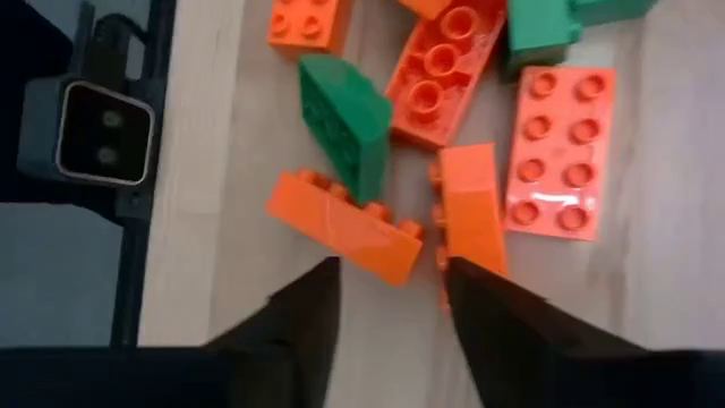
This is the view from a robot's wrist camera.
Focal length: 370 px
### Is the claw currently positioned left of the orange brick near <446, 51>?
yes

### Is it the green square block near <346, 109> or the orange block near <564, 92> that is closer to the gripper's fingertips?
the green square block

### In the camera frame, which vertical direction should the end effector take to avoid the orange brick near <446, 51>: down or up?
down

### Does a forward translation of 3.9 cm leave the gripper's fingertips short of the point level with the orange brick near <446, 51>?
yes

